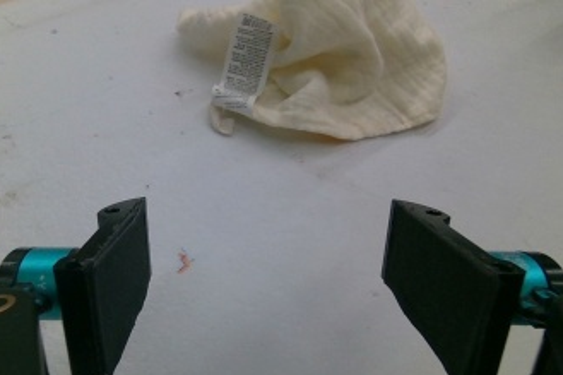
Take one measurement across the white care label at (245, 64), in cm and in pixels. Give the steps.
Physical size ~ 2.9 cm
Edge pixels: (226, 57), (267, 72)
Size in pixels = sqrt((267 - 226)**2 + (72 - 57)**2) = 44 px
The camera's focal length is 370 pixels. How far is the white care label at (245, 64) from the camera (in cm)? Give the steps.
Distance = focal length * physical size / size in pixels = 370 * 2.9 / 44 = 24.4 cm
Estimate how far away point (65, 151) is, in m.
0.226
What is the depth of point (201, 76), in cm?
27.8
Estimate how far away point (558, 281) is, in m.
0.073
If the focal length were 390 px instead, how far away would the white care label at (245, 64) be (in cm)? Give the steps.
Distance = focal length * physical size / size in pixels = 390 * 2.9 / 44 = 25.7 cm
